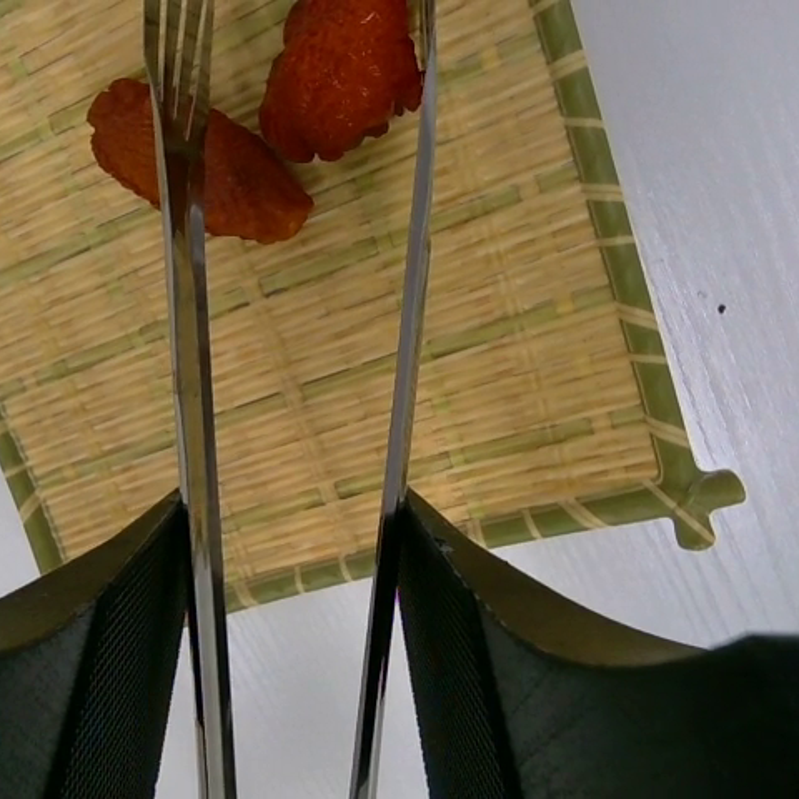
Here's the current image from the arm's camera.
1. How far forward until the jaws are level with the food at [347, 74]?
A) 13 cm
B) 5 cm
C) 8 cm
C
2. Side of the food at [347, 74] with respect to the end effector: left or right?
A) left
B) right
B
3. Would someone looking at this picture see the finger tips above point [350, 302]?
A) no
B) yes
A
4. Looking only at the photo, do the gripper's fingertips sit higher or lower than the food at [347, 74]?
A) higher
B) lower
B
